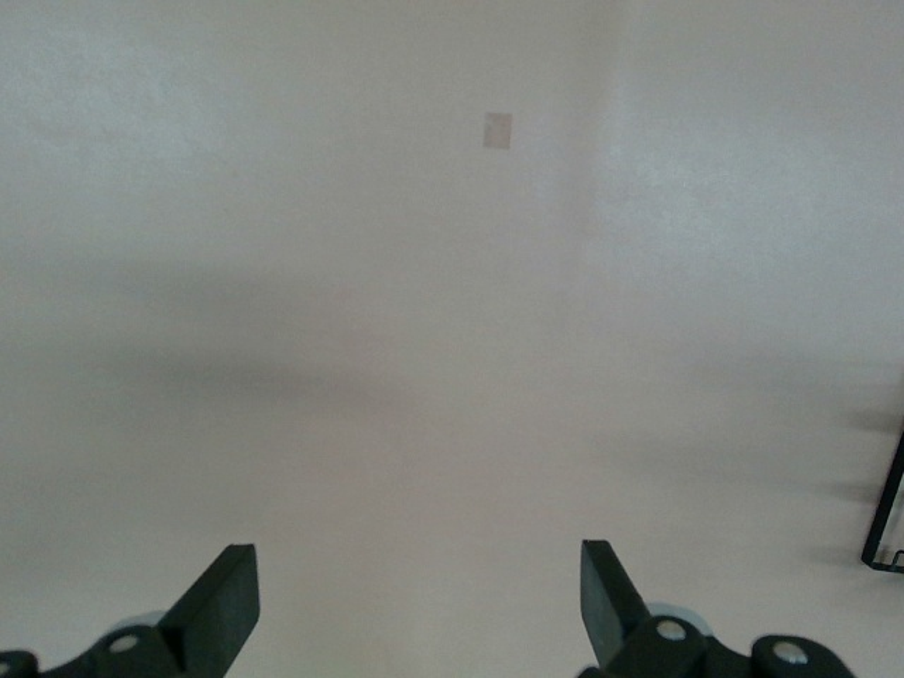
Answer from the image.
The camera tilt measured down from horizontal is 78°.
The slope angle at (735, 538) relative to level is 0°.
